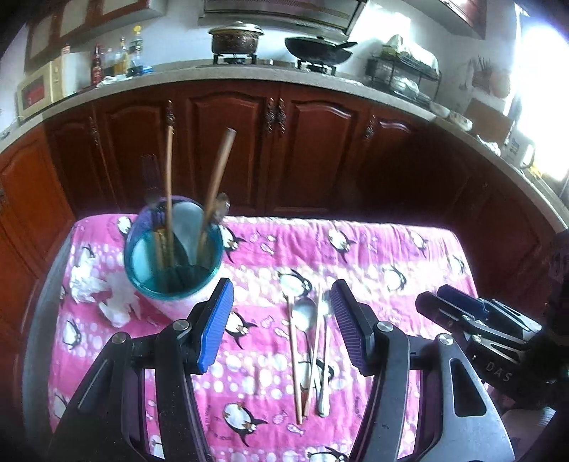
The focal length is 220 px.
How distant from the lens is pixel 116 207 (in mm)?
933

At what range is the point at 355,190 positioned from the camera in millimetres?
1089

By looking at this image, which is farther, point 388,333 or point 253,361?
point 253,361

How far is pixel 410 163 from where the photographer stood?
99.9 centimetres

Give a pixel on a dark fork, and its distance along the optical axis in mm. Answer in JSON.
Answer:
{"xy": [151, 177], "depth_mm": 222}

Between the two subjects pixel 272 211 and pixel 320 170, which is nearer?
pixel 320 170

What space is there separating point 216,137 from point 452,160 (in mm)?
1062

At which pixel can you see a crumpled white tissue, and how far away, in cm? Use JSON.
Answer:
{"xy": [119, 309], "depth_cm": 23.8}

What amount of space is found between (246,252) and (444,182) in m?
0.997

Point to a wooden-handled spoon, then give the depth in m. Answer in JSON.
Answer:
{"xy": [218, 171], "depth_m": 0.203}

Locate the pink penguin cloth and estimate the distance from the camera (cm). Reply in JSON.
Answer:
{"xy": [391, 255], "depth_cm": 38.3}

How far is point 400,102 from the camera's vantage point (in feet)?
2.451

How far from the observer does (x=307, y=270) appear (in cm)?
35.8

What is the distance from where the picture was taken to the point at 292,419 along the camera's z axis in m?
0.196

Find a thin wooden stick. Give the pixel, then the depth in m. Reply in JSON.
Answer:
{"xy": [169, 177], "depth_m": 0.231}

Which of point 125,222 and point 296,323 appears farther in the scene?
point 125,222

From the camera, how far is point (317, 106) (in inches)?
30.26

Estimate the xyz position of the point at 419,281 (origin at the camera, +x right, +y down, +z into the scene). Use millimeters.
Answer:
(275, 99, 368)

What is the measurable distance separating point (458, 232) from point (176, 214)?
1049 millimetres

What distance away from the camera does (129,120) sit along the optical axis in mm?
654

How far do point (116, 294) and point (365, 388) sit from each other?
1.270 feet

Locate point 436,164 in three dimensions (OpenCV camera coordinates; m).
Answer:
(0.771, -0.340, 0.856)
